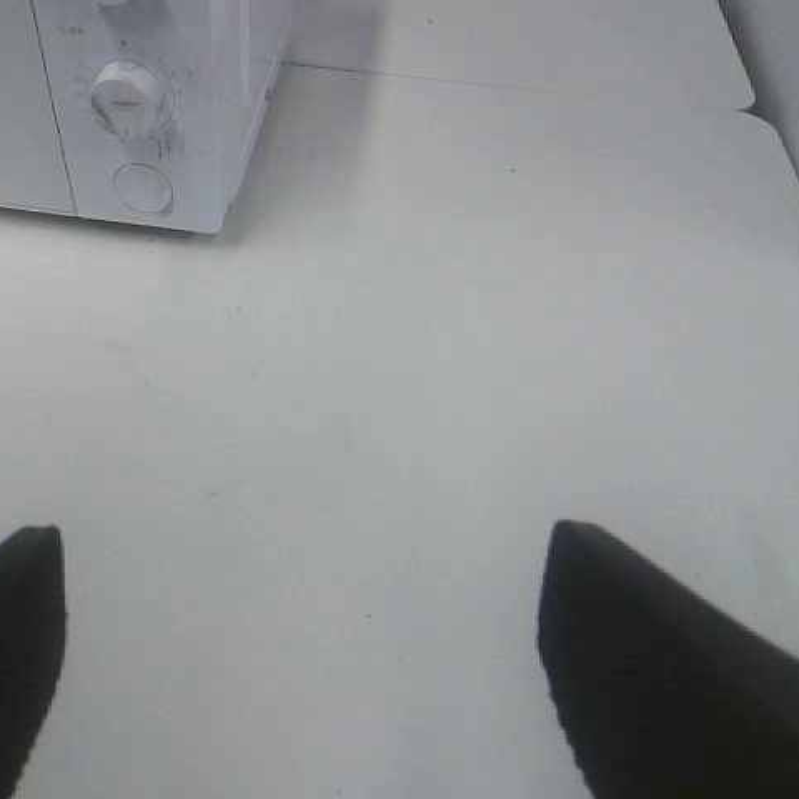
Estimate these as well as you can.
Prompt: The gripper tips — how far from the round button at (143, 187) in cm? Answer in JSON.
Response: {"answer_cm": 41.7}

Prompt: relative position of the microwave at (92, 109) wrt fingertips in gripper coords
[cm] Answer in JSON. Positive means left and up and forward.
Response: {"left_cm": 10.6, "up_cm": 4.2, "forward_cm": 36.7}

